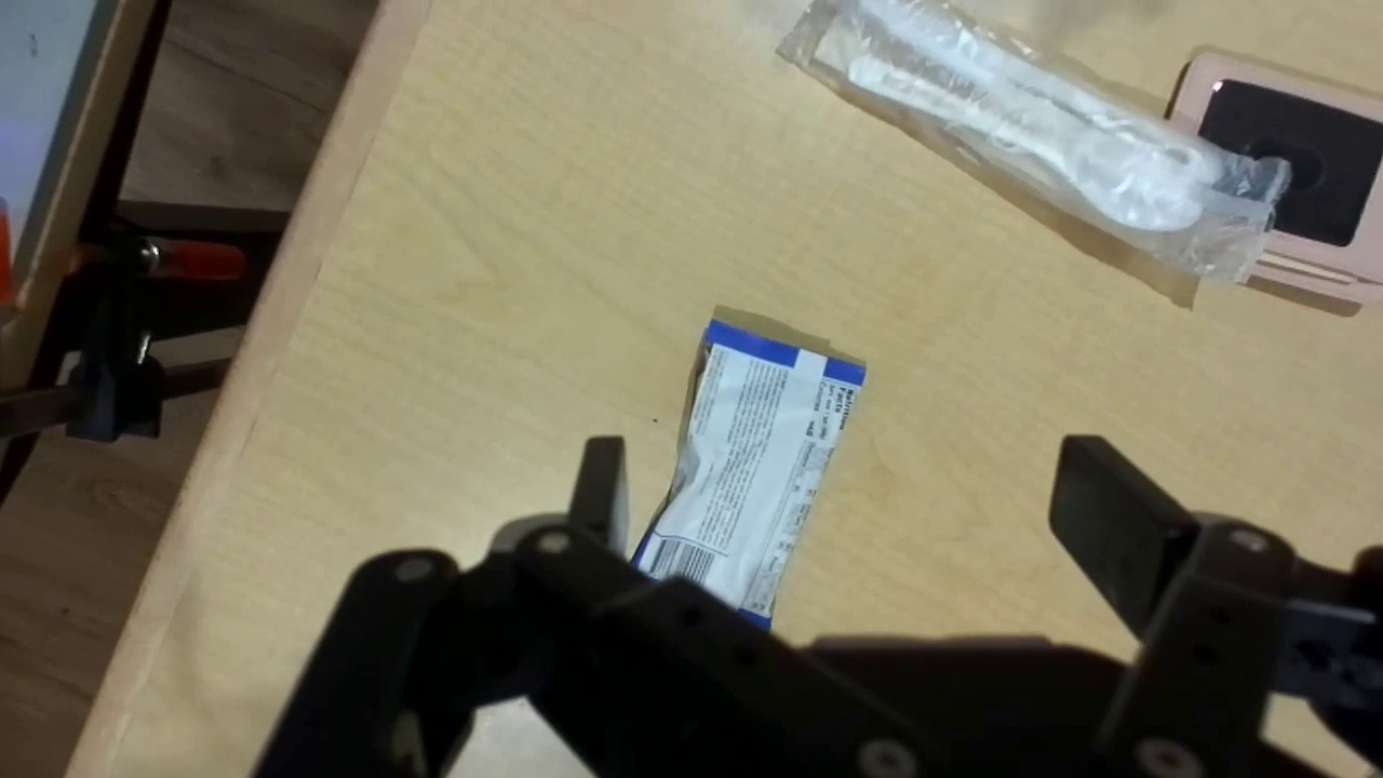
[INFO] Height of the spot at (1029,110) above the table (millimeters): 20
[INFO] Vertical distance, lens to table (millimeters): 350
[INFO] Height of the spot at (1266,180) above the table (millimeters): 33
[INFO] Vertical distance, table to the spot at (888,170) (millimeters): 0
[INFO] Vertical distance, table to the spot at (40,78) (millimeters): 27
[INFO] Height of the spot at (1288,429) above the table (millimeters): 0
